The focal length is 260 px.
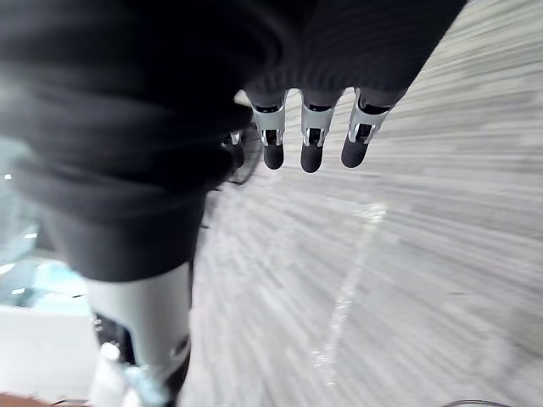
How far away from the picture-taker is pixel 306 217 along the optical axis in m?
1.212

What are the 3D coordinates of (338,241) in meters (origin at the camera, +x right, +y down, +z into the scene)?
(0.283, 0.106, 0.972)

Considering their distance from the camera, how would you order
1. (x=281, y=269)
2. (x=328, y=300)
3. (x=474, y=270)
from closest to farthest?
(x=474, y=270) < (x=328, y=300) < (x=281, y=269)

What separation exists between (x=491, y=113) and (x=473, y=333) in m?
0.502

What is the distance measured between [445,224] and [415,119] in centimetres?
34.3

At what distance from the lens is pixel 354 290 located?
0.852 m

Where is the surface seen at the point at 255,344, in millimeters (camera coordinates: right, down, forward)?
(-45, 697, 1360)

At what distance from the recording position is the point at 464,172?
2.029ft

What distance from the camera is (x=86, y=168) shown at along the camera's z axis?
0.053m

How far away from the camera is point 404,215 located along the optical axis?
2.413ft

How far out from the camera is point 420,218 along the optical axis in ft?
2.261

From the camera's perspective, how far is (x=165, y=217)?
63 mm

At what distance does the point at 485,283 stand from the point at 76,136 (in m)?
0.712

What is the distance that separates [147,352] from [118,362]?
17 mm

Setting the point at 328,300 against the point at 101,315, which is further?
the point at 328,300

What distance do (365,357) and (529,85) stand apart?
2.599 ft

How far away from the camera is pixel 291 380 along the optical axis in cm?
103.3

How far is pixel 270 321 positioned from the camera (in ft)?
4.238

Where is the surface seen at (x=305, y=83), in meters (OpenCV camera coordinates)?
(0.014, -0.045, 0.088)

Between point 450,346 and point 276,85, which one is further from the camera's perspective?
point 450,346

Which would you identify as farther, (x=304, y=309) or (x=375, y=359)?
(x=304, y=309)

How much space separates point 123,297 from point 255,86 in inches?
3.07

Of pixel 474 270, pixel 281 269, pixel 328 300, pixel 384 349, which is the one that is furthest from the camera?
pixel 281 269
